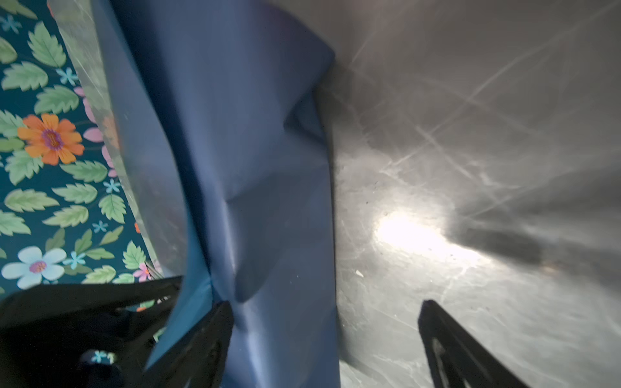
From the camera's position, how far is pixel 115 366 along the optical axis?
0.429 feet

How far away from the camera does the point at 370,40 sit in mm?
106

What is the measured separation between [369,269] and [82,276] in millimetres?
791

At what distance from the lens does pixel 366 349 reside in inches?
7.02

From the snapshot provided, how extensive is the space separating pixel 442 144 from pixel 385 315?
11.8 centimetres

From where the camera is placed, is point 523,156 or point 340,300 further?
point 340,300

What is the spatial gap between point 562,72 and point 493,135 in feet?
0.086

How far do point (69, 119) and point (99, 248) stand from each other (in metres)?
0.310

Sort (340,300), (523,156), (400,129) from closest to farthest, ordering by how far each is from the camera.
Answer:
(523,156) < (400,129) < (340,300)

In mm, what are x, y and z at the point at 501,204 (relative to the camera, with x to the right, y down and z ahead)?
(78, 7, 96)

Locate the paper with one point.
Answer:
(262, 168)

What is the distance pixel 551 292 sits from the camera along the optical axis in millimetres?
95

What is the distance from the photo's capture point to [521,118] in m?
0.084

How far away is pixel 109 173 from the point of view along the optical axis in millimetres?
579

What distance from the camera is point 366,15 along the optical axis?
0.342ft

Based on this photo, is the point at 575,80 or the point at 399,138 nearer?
the point at 575,80

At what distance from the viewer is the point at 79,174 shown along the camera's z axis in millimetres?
537

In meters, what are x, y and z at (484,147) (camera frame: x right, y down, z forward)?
(0.068, -0.016, 0.093)
